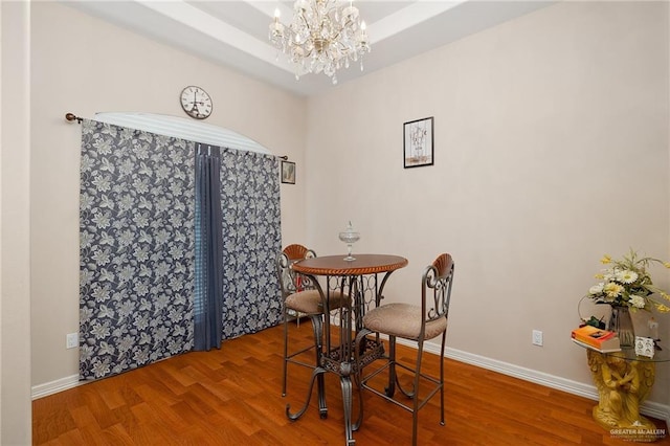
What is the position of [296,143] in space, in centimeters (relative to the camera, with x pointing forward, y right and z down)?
(403, -49, -102)

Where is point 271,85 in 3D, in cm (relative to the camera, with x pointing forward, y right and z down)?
(372, -75, -164)

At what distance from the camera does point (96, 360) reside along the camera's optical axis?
2408 millimetres

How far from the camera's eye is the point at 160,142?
9.01 feet

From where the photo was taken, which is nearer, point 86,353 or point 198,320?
point 86,353

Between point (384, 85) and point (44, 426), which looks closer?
point (44, 426)

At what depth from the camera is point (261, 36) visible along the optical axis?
303 cm

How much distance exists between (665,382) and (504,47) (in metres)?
2.60

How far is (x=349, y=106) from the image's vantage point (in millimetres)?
3631

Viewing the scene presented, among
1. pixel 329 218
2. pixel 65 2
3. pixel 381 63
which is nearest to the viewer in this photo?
pixel 65 2

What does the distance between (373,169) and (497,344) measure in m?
2.03

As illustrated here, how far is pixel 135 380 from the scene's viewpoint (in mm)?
2430

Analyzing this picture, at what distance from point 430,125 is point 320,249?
1.94 meters

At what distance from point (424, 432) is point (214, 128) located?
3142 millimetres

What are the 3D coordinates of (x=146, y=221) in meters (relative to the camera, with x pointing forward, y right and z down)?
(2.66, -1.61, -0.01)

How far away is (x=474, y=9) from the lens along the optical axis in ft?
7.89

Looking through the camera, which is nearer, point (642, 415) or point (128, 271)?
point (642, 415)

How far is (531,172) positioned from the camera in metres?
2.43

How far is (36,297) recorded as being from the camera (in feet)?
7.22

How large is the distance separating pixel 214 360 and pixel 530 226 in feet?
9.46

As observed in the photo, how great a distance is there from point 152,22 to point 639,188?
3.77 metres

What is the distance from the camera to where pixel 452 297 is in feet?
9.30

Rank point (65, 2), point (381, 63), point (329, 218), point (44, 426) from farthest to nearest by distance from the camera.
point (329, 218)
point (381, 63)
point (65, 2)
point (44, 426)
